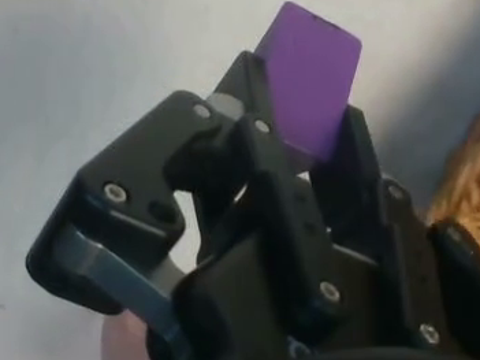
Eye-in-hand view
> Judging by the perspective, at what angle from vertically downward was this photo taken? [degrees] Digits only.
31
